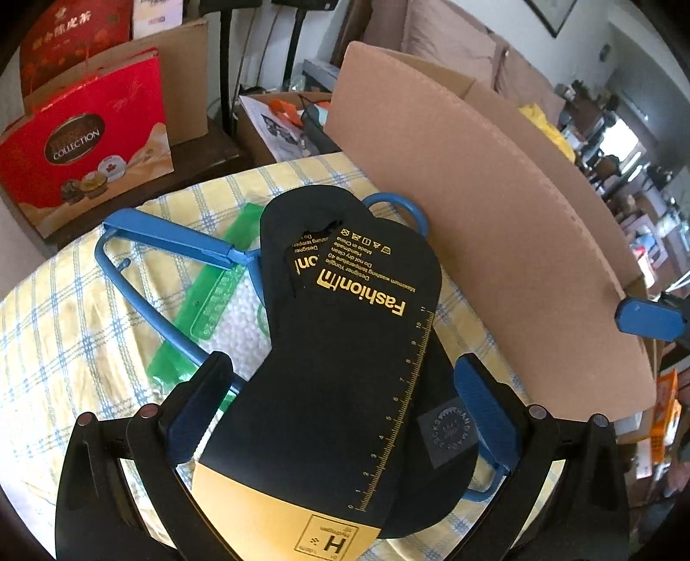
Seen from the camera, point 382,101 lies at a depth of 18 centimeters.
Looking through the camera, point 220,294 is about 14 centimeters away.
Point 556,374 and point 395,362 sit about 14 centimeters from each other.
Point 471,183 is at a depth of 16 centimeters.
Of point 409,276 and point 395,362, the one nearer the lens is point 395,362.
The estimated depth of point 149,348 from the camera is 12 centimeters.
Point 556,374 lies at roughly 14 centimeters from the camera.
